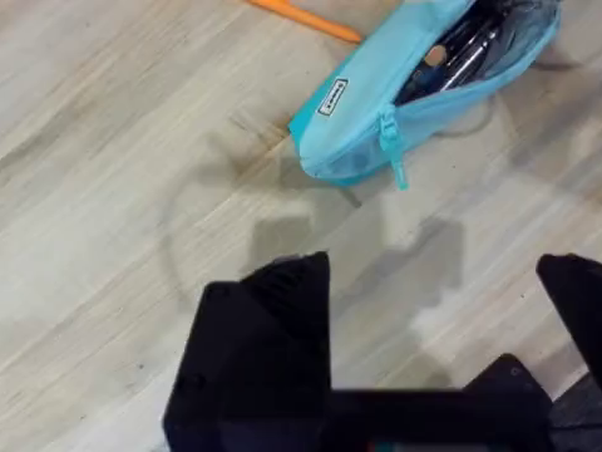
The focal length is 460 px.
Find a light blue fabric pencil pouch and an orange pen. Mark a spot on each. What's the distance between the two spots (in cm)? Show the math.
Light blue fabric pencil pouch: at (355, 131), depth ≈ 32.9 cm
Orange pen: at (305, 18), depth ≈ 39.7 cm
Offset across the image ≈ 12.0 cm
Depth offset = 39.7 - 32.9 = 6.8 cm
Distance = √(offset across the image² + depth offset²) = √(12.0² + 6.8²) = 13.8 cm
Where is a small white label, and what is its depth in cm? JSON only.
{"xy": [327, 107], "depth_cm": 35.8}
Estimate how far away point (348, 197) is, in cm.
41.6
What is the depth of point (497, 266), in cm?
43.2
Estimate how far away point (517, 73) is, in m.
0.335
